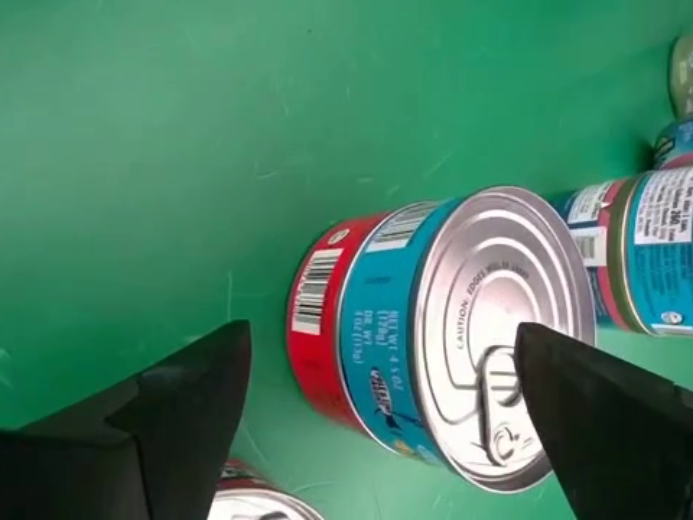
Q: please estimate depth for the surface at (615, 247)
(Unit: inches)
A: 8.8in
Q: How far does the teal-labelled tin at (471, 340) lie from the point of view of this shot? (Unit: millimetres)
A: 126mm
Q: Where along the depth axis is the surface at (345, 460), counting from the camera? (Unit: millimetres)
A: 177mm
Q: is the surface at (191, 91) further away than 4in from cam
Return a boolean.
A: true
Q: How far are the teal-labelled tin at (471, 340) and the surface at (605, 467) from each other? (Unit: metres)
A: 0.053m
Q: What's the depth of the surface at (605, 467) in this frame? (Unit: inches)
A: 2.9in
